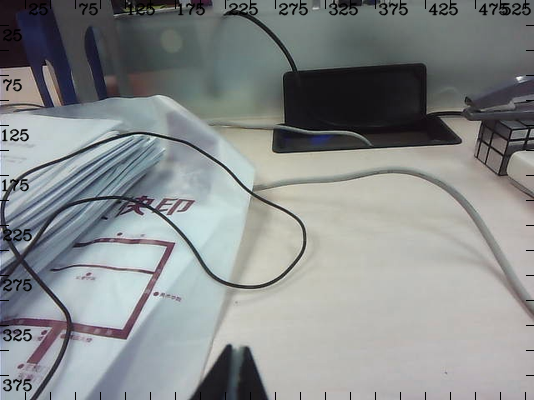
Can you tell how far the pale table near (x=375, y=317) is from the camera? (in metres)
Roughly 0.283 metres
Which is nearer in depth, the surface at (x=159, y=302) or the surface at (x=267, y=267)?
The surface at (x=159, y=302)
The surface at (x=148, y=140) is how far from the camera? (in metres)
Roughly 0.404 metres
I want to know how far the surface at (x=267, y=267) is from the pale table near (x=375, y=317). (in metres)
Roughly 0.101 metres
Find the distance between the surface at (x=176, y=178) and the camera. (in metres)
Roughly 0.416 metres
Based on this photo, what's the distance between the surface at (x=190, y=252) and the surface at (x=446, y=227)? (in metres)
Roughly 0.243 metres
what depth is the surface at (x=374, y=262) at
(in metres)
Roughly 0.332 metres
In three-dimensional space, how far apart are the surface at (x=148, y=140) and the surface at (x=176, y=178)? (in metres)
Roughly 0.049 metres
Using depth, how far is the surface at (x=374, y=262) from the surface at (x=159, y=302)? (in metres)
Roughly 0.181 metres
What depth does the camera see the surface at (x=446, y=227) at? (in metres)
Roughly 0.368 metres
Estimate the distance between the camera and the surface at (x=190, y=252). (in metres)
Roughly 0.320 metres
